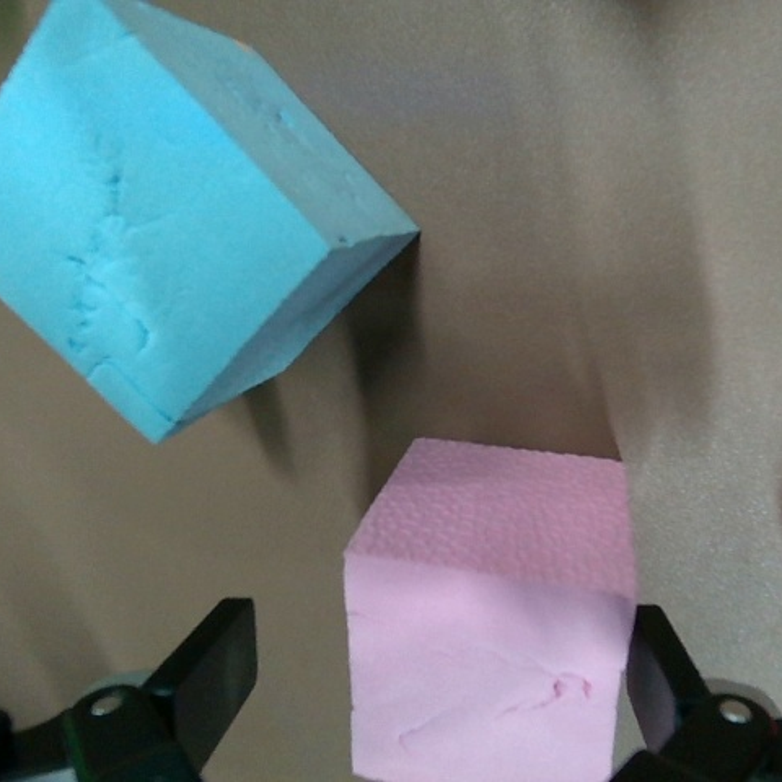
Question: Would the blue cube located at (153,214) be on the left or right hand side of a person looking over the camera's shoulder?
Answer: left

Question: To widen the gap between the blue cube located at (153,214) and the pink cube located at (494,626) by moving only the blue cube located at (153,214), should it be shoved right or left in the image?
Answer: left

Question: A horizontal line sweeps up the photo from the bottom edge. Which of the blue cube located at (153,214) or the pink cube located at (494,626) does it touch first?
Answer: the pink cube

